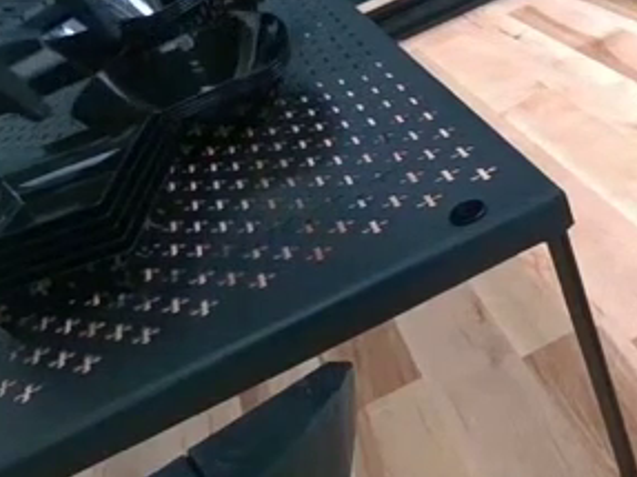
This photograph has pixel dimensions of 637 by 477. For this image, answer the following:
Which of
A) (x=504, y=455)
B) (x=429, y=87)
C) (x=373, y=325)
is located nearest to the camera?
(x=373, y=325)

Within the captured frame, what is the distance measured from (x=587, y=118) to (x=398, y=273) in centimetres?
33.9

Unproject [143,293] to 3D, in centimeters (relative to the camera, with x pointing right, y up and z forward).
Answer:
(-4.6, -1.5, 20.6)

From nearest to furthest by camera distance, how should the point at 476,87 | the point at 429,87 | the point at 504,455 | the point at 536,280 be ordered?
the point at 429,87 < the point at 504,455 < the point at 536,280 < the point at 476,87

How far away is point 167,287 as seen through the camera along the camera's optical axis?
203 millimetres

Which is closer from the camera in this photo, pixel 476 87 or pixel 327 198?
pixel 327 198

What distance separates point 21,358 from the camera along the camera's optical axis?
202 mm

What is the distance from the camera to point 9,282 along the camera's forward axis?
8.29 inches

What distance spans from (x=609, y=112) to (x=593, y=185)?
0.087 meters

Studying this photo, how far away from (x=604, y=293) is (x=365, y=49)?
156 millimetres

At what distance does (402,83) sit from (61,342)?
133 millimetres

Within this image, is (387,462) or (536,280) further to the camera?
(536,280)

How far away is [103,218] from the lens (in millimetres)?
206

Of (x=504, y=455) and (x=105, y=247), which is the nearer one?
(x=105, y=247)

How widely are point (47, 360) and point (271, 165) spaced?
87 mm

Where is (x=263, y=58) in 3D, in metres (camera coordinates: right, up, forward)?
(-0.019, 0.066, 0.277)

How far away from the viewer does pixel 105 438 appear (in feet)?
0.563

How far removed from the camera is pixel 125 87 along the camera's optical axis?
279 mm

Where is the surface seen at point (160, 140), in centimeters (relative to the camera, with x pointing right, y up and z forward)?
(-4.9, 3.1, 24.4)

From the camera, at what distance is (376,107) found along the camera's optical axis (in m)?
0.243

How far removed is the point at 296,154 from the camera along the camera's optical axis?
0.241 metres

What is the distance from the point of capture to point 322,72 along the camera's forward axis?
28.8cm

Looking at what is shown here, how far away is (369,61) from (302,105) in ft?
0.108
